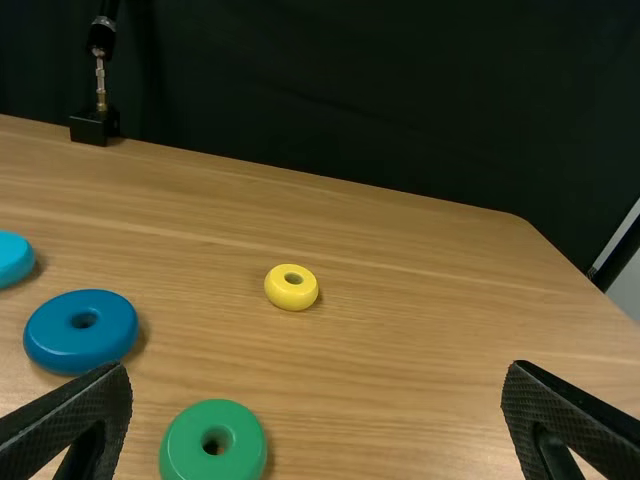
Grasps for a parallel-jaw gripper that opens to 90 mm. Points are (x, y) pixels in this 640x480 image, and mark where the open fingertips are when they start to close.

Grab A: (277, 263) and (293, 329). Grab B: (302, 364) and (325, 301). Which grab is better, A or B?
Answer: A

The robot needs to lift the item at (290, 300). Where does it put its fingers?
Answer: [[252, 283], [326, 302]]

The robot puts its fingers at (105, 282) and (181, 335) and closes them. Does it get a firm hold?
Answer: No

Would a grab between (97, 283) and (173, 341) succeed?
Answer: No

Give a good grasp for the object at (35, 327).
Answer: [[4, 354], [152, 325]]

